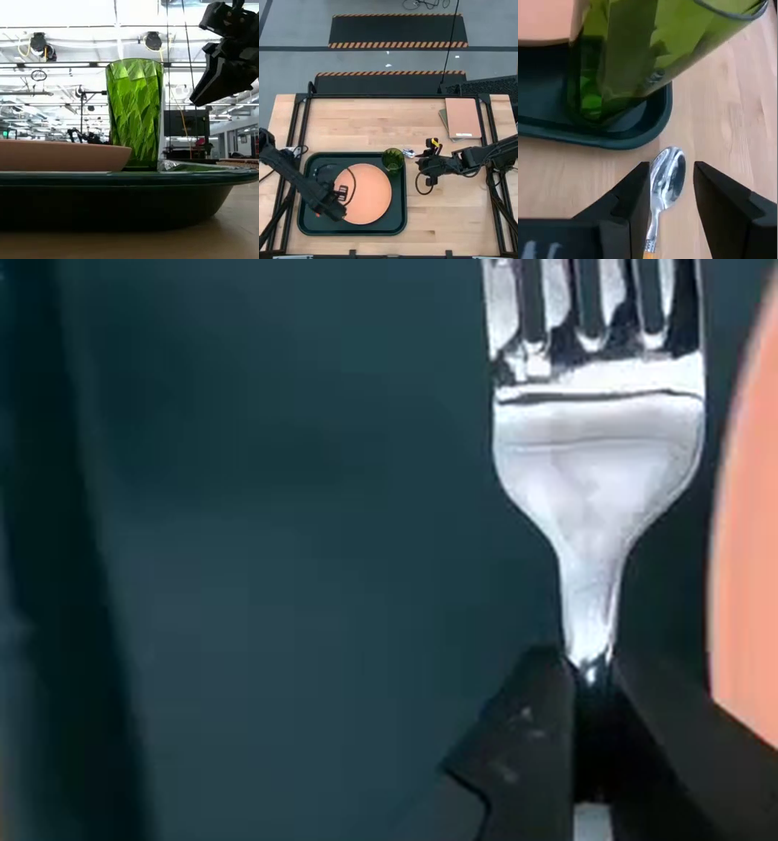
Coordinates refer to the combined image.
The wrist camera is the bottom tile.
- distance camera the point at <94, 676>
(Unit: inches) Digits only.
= 8.8
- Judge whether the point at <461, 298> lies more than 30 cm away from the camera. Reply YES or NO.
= NO
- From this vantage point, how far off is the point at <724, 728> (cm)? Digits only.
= 7.7
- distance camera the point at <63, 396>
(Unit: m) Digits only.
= 0.222
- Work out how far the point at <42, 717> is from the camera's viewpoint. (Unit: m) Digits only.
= 0.225
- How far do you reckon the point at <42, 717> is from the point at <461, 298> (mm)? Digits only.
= 134
